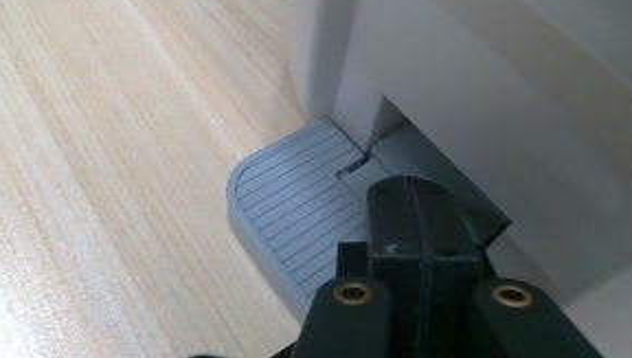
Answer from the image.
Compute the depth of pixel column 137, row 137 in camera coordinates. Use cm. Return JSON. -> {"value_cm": 13.1}
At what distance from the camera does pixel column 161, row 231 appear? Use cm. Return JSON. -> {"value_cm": 11.8}
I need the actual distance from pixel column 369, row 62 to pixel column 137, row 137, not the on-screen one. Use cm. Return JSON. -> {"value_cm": 6.6}
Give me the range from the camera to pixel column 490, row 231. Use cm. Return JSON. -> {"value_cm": 8.7}
